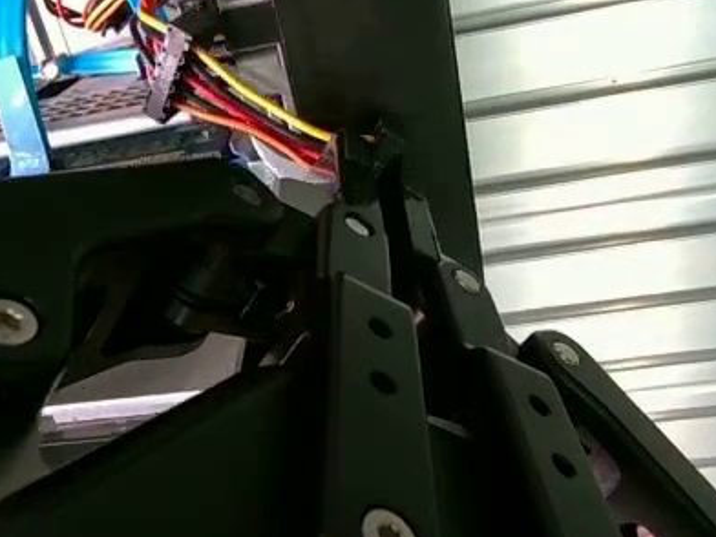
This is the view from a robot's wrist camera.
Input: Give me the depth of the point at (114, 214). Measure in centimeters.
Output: 9.1
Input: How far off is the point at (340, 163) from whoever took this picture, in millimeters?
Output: 146
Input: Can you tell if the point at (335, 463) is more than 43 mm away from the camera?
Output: yes
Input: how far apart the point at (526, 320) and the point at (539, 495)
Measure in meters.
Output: 0.322
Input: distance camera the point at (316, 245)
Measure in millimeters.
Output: 118
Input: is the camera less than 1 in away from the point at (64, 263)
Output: no
